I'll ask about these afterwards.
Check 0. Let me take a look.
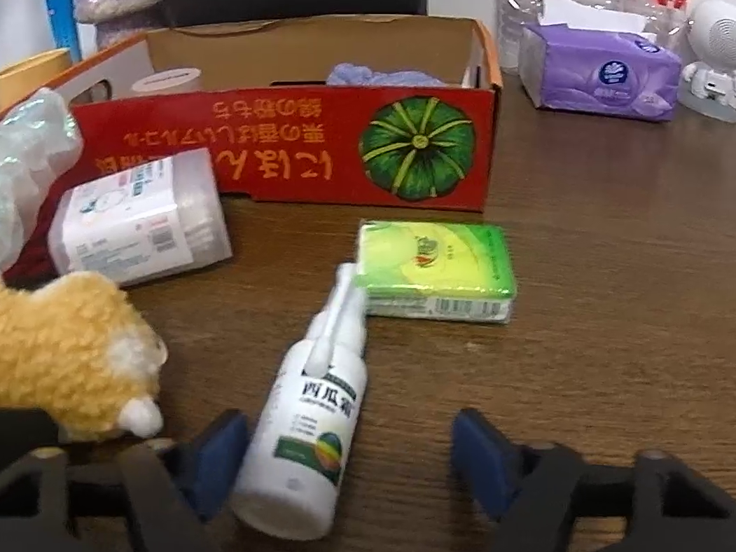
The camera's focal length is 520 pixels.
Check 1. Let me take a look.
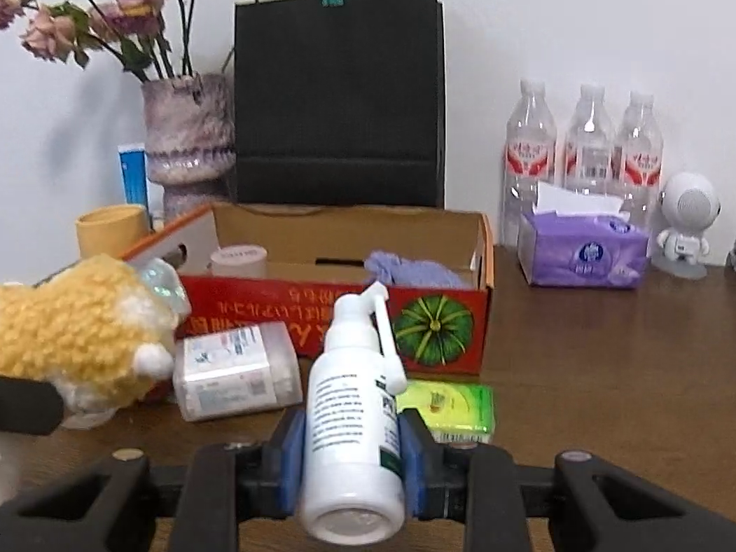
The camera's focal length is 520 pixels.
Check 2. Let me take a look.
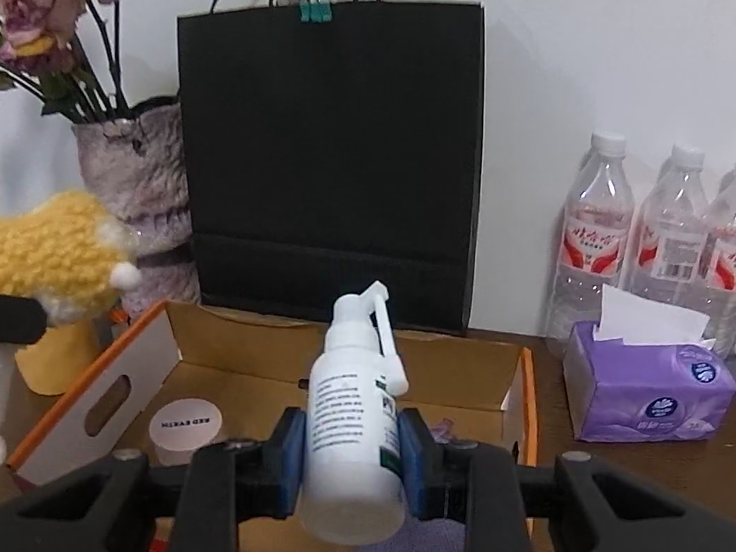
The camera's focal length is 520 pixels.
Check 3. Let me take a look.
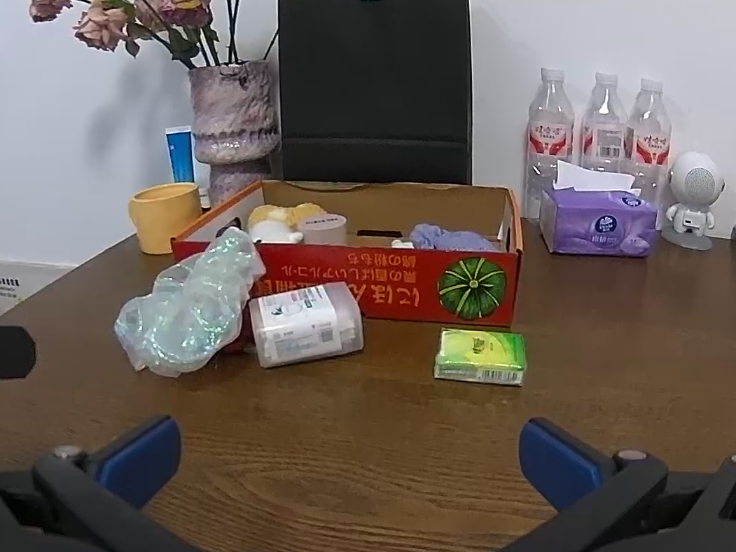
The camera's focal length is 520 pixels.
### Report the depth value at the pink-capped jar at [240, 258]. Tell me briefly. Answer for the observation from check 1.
The depth of the pink-capped jar at [240, 258] is 0.492 m.

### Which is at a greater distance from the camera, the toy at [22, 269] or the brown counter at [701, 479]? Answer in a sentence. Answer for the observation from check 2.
Comparing the toy at [22, 269] with the brown counter at [701, 479], the object at greater depth is the brown counter.

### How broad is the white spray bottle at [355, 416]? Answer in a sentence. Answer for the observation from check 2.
The breadth of the white spray bottle at [355, 416] is about 0.023 m.

